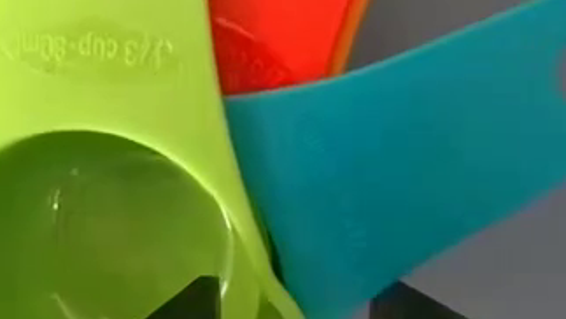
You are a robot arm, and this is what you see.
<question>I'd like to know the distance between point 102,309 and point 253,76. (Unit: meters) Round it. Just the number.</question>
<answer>0.06</answer>
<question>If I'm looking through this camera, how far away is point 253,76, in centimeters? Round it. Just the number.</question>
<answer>11</answer>
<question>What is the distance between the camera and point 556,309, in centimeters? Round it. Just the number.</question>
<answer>19</answer>
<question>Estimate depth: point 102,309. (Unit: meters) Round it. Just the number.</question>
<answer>0.12</answer>
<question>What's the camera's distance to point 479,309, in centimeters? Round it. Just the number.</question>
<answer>19</answer>
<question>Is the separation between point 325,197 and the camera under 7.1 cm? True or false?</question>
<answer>False</answer>
